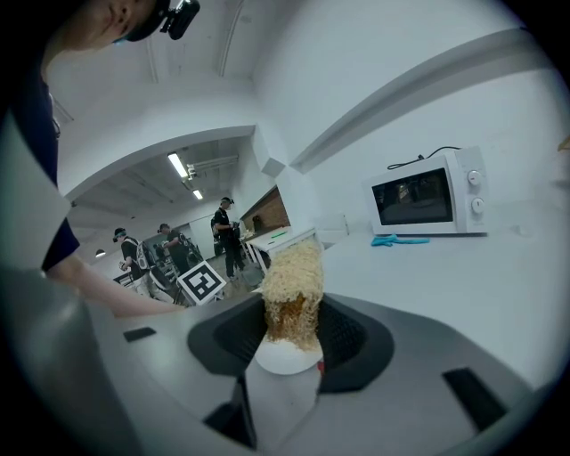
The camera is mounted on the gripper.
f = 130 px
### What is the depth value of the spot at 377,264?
0.35 meters

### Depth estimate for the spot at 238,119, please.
1.29 meters

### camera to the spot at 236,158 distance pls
3.13 meters

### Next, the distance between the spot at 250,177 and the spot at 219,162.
1.04 meters

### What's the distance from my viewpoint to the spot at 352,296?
0.27 meters

